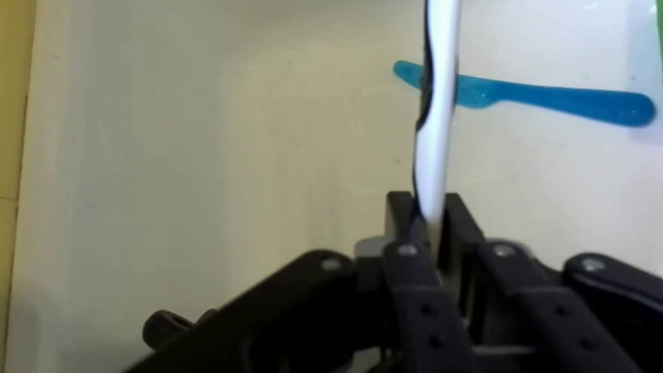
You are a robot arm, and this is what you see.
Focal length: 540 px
Input: Range to point (471, 167)?
1: 37 centimeters
2: 60 centimeters
Output: 1
Input: Range to the smooth plastic blue knife at pixel (555, 98)?
1: 8 centimeters
2: 37 centimeters
3: 79 centimeters
4: 17 centimeters
Output: 2
Input: Range to the white utensil at pixel (443, 37)?
1: 14 centimeters
2: 31 centimeters
Output: 1
Input: Range to point (211, 180)?
1: 39 centimeters
2: 27 centimeters
3: 13 centimeters
4: 19 centimeters
Output: 1
